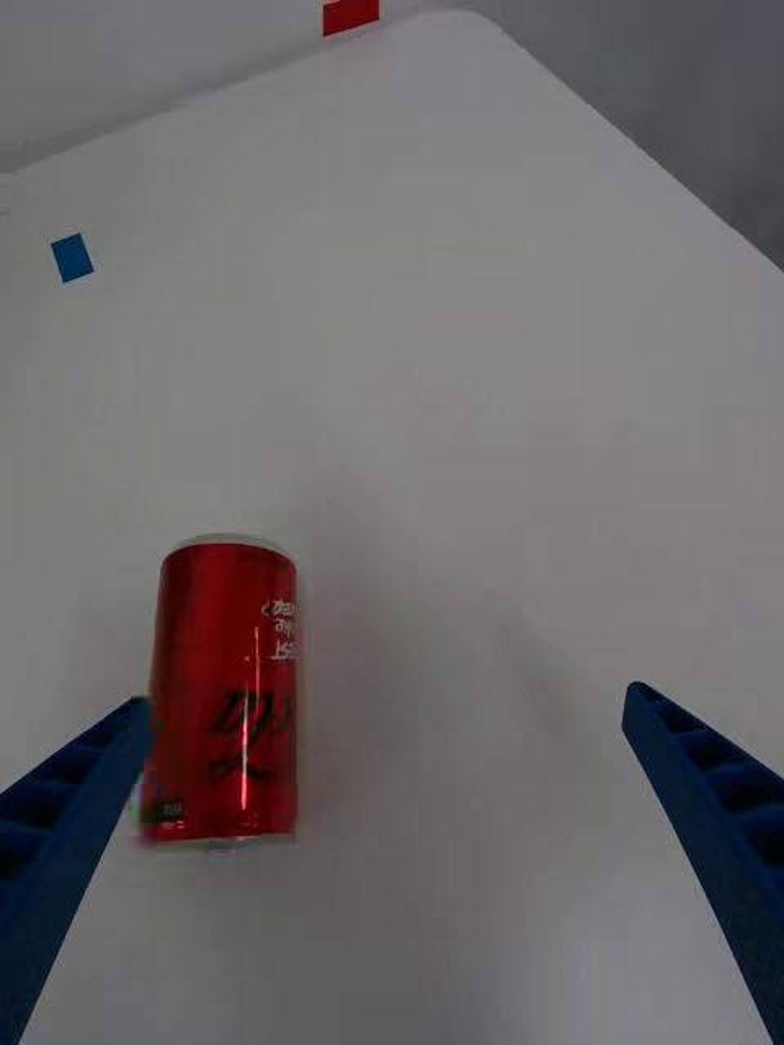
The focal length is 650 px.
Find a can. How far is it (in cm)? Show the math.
Position in the image: (224, 694)
Endpoints: (218, 539), (218, 841)
Size in pixels = 841 - 539 = 302 px
True size ~ 10.0 cm
Distance = focal length * true size / size in pixels = 650 * 10.0 / 302 = 21.5 cm
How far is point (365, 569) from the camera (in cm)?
27.9
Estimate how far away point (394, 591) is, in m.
0.27
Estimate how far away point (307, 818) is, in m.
0.24
